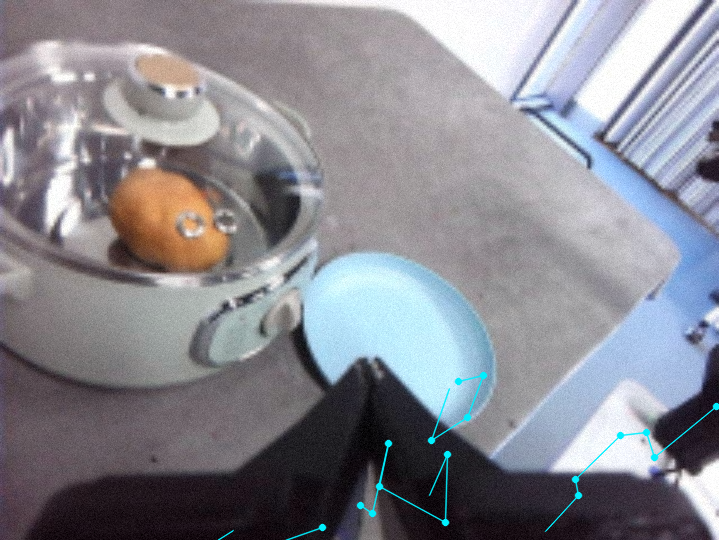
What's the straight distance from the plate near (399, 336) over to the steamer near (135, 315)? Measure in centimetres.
27 cm.
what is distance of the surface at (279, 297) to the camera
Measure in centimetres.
35 cm.
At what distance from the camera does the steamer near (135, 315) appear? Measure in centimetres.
30 cm.
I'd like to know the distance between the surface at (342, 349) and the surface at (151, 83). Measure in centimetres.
26 cm.
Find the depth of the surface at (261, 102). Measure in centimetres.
44 cm.
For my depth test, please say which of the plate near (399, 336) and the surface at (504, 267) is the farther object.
The surface at (504, 267).
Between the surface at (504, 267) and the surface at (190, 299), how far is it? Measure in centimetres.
46 cm.
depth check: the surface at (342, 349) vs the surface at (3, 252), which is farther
The surface at (342, 349).
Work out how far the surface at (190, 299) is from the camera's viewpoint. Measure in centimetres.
30 cm.
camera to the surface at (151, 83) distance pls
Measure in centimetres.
31 cm.
